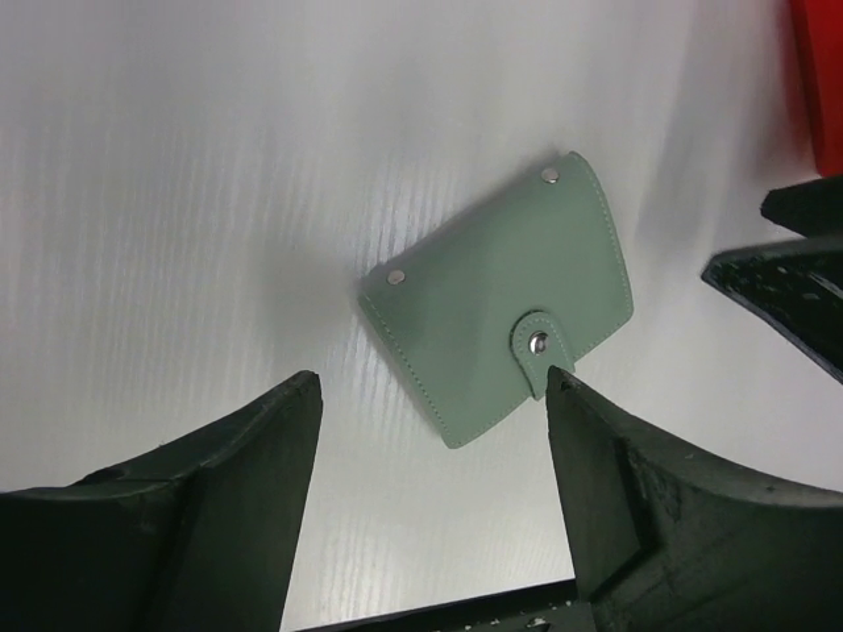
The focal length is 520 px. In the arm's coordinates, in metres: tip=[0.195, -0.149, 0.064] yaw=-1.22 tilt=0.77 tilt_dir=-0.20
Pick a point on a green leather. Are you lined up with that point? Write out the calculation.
Green leather: pixel (531, 262)
Going straight down, the gripper lands at: (384, 348)
Offset right in the picture ~ 0.060 m
Offset up in the picture ~ 0.027 m
Picture right, in the arm's axes = (cos(yaw), sin(yaw)) = (cos(-1.22), sin(-1.22)) = (0.344, -0.939)
Picture up, in the arm's axes = (-sin(yaw), cos(yaw)) = (0.939, 0.344)
Move = offset right * picture right + offset up * picture up = 0.060 * (0.344, -0.939) + 0.027 * (0.939, 0.344) = (0.046, -0.047) m
Goal = tip + move = (0.195, -0.149) + (0.046, -0.047) = (0.241, -0.196) m
Length of the move = sqrt(0.046**2 + (-0.047)**2) = 0.066 m
Lined up (within 0.02 m)? 0.066 >= 0.02, so no
